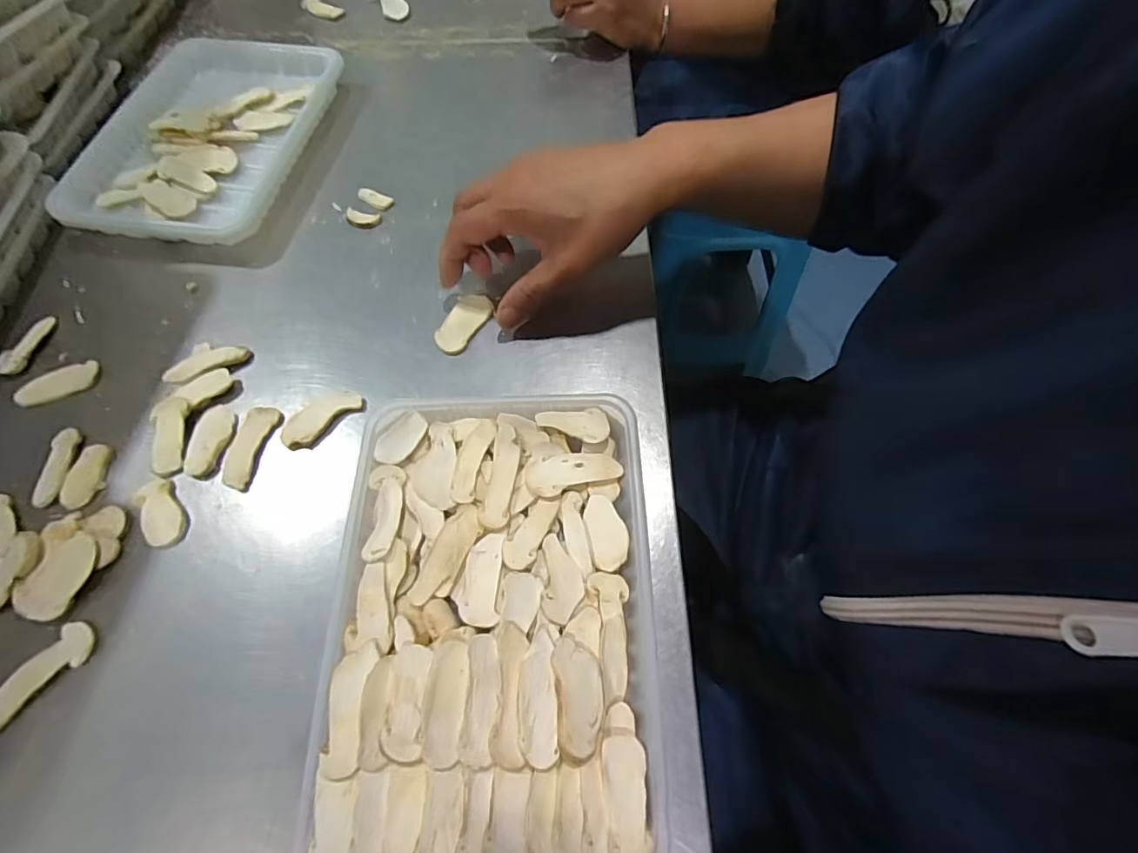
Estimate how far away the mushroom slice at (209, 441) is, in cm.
32.7
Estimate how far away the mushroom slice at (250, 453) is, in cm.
32.6
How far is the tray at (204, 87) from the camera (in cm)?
44.7
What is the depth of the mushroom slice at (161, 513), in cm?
30.9
